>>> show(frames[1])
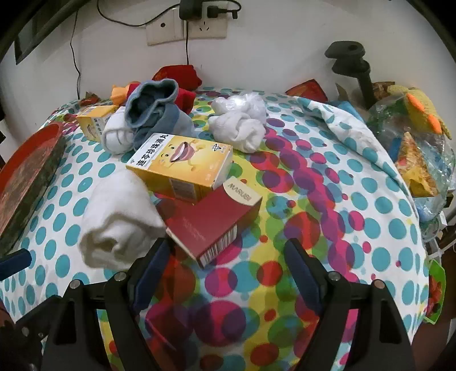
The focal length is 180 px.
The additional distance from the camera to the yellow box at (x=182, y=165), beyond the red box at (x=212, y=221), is 3.0 cm.
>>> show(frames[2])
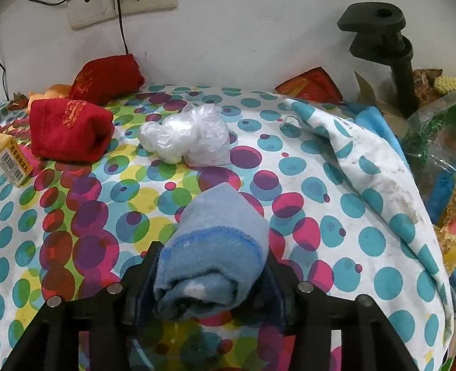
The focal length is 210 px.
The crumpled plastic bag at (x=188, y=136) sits 15.0 cm from the camera.
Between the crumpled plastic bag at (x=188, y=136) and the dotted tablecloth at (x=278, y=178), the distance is 7.8 cm.
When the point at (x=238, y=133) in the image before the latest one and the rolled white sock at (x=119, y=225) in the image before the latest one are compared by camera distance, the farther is the point at (x=238, y=133) in the image before the latest one.
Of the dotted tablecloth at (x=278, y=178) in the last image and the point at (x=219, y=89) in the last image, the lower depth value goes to the dotted tablecloth at (x=278, y=178) in the last image.
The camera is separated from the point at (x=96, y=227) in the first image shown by 8.0 cm.
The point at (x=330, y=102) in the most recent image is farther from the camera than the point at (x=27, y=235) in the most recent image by 14.4 cm.
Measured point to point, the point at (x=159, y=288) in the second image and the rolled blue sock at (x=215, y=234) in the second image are 3.2 cm apart.
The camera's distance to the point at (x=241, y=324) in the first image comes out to 9.2 cm.
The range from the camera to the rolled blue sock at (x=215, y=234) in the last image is 8.2 cm.
